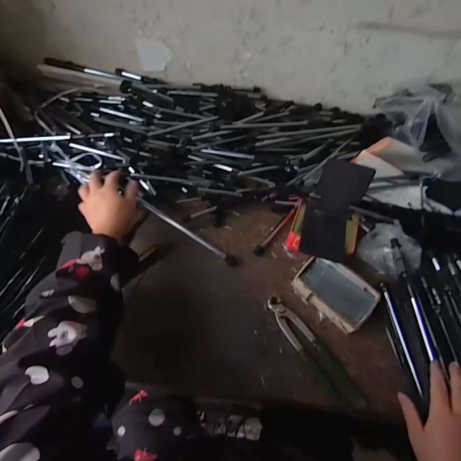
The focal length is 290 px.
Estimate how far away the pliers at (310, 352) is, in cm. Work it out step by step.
Edges: (271, 296), (357, 408)
True size across the line of sight: about 22.6 cm
Size in pixels = sqrt((357 - 271)^2 + (408 - 296)^2) = 141 px
Distance from the camera = focal length * true size / size in pixels = 290 * 22.6 / 141 = 46.5 cm
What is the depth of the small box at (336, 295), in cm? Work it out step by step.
Edges: (302, 266), (368, 318)
True size across the line of sight: about 14.7 cm
Size in pixels = sqrt((368 - 302)^2 + (318 - 266)^2) = 84 px
Distance from the camera = focal length * true size / size in pixels = 290 * 14.7 / 84 = 50.8 cm
